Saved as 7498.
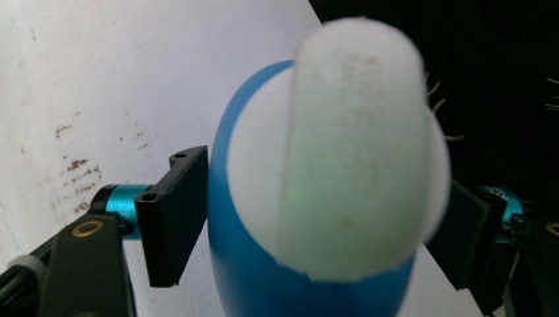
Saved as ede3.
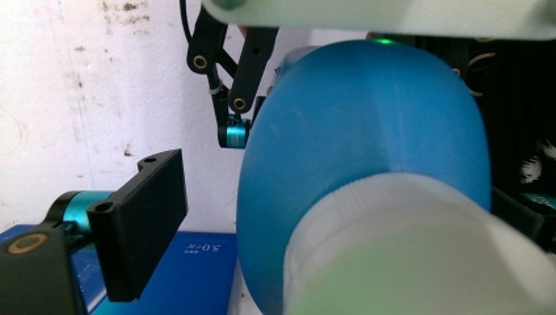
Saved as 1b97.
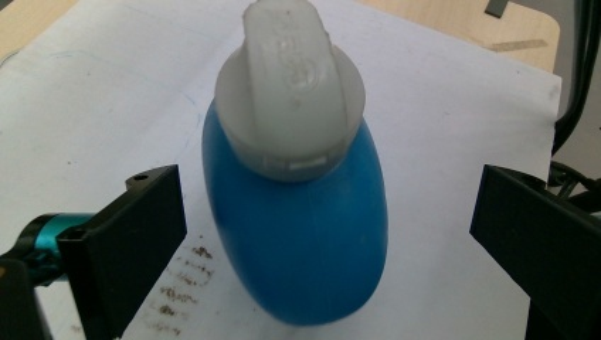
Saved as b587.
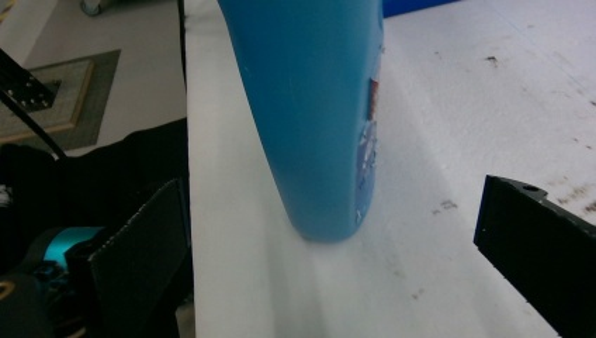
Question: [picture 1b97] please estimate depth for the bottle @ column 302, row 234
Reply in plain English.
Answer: Estimated at 123 millimeters.

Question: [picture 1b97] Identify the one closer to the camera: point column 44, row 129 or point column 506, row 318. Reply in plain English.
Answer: Point column 506, row 318, by the look of it.

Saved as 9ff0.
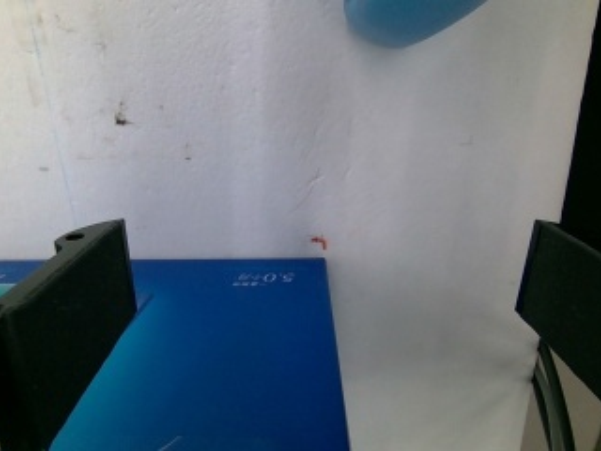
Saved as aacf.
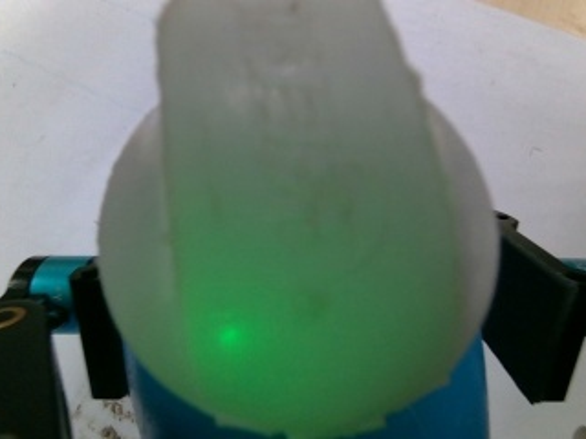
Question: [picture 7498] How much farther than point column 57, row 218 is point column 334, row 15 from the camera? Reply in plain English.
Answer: Around 51 millimeters, I think.

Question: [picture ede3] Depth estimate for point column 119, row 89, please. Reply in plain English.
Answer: Approximately 268 millimeters.

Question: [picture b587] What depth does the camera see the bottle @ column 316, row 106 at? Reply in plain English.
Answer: I'd say 106 millimeters.

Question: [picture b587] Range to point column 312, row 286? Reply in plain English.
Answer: About 173 millimeters.

